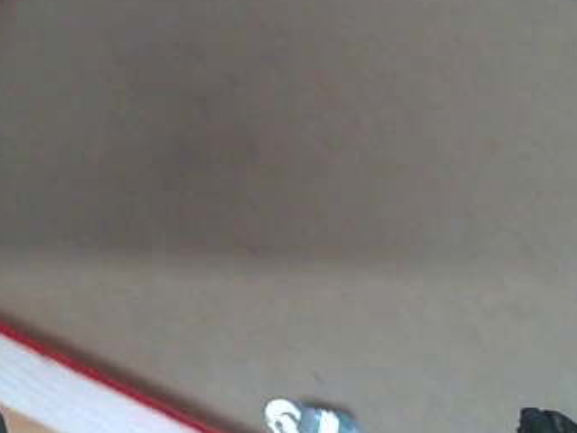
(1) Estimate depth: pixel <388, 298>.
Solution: That's 7 inches.
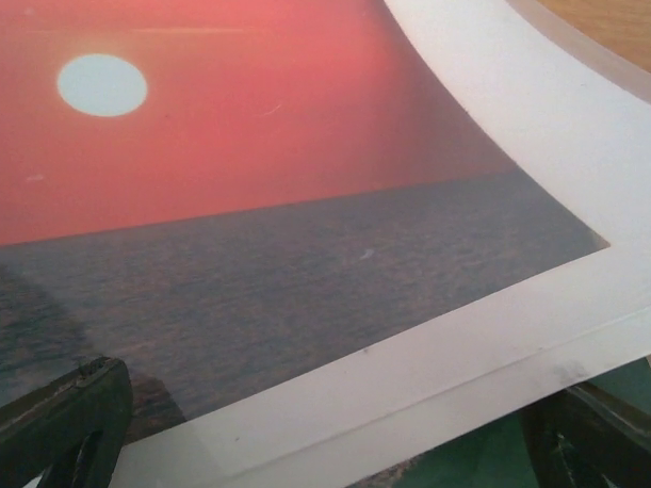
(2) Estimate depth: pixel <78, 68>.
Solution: That's 5 inches.
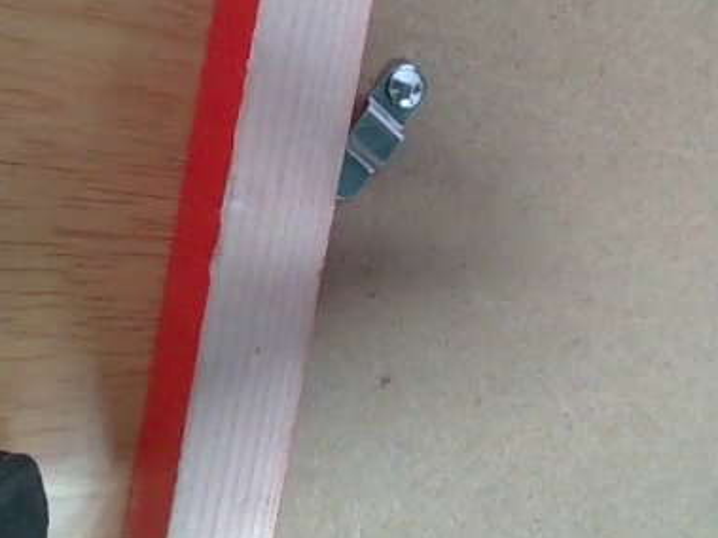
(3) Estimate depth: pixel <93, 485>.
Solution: That's 4 inches.
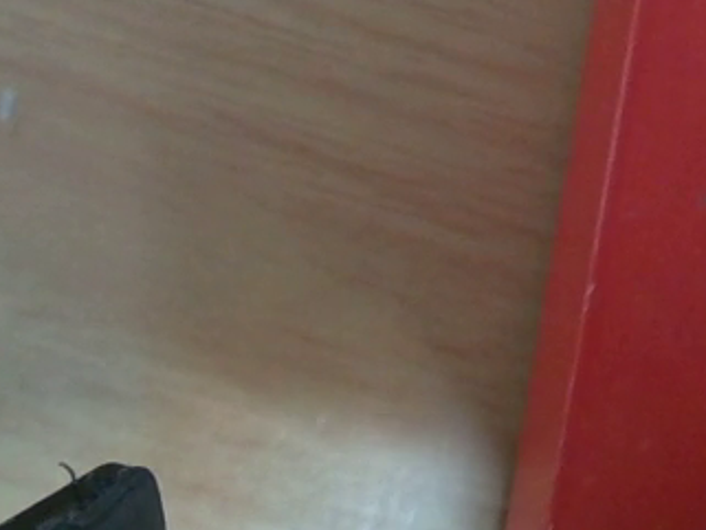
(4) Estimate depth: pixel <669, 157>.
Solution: That's 4 inches.
